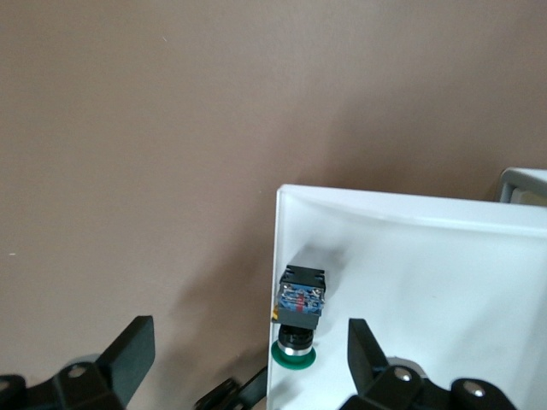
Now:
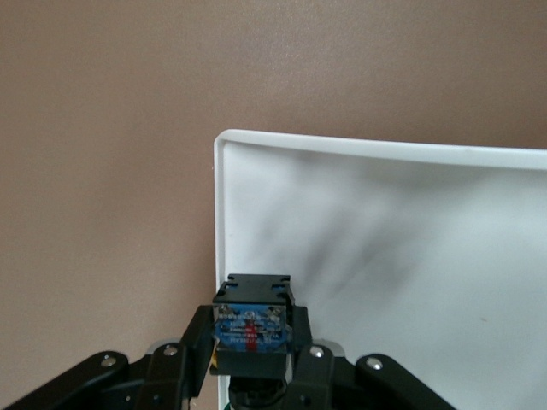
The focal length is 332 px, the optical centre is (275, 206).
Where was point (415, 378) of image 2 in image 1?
on the gripper
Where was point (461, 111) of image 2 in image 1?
[431, 160]
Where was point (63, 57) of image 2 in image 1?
[160, 116]
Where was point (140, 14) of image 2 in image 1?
[215, 90]
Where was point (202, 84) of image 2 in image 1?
[256, 137]
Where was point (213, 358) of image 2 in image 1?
[274, 313]
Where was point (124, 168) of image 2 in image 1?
[198, 191]
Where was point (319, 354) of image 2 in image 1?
on the gripper
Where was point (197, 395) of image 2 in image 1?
on the gripper
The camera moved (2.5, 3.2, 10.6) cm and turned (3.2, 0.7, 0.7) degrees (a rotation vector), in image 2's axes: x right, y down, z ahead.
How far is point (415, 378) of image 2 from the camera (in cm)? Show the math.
In image 1: it moves with the camera, so can't triangulate
Depth ≈ 10.2 cm
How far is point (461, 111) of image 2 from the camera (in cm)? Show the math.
In image 1: (431, 160)
Lens distortion: small
Without the rotation = (431, 160) rotated by (-3.2, -0.7, -0.7) degrees = (425, 177)
Parallax in y = 177 - 111 = 66 px
Pixels from centre = 177 - 206 = -29 px
Depth = (focal length * move down - pixels from centre * move ahead) / parallax = (332 * 3.2 - (-29) * 10.6) / 66 = (1062.4 - (-307.4)) / 66 = 1369.8 / 66 = 20.8 cm
